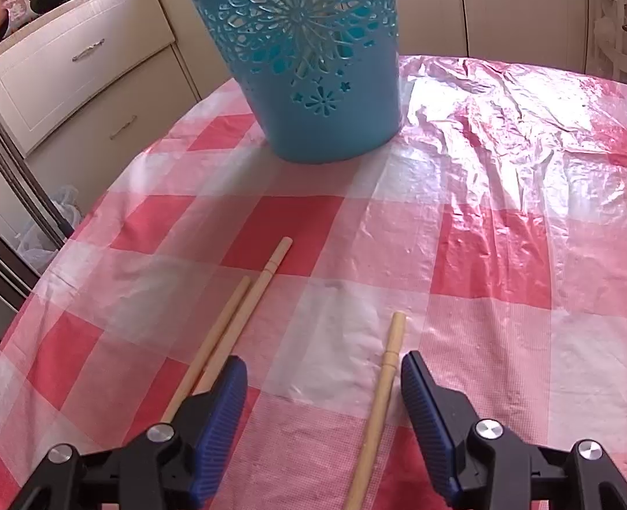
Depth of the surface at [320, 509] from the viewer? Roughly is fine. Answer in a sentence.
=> The surface at [320, 509] has a depth from the camera of 10 cm.
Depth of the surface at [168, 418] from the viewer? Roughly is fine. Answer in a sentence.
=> The surface at [168, 418] has a depth from the camera of 13 cm.
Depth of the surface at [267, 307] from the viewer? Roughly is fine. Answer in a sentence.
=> The surface at [267, 307] has a depth from the camera of 16 cm.
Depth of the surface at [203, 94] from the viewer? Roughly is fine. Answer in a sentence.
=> The surface at [203, 94] has a depth from the camera of 140 cm.
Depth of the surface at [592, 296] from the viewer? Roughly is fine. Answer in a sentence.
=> The surface at [592, 296] has a depth from the camera of 12 cm.
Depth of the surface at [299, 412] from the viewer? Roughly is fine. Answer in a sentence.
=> The surface at [299, 412] has a depth from the camera of 12 cm.
